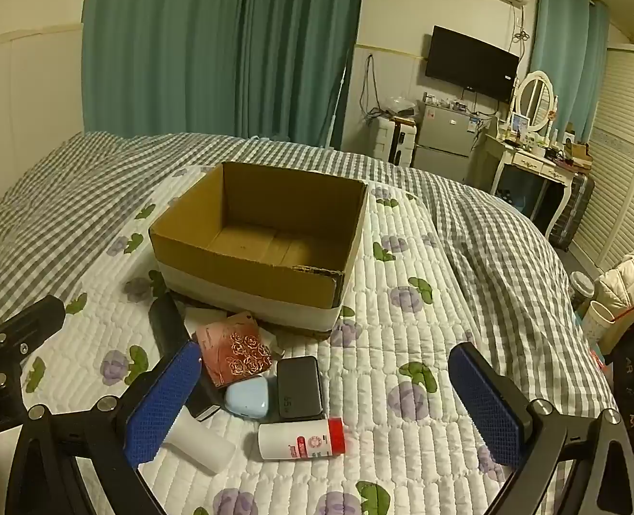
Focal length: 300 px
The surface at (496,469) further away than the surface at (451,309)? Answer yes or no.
no
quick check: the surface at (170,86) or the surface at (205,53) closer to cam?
the surface at (170,86)
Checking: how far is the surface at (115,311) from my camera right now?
0.309m
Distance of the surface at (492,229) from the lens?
0.468m
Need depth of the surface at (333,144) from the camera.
2.318m
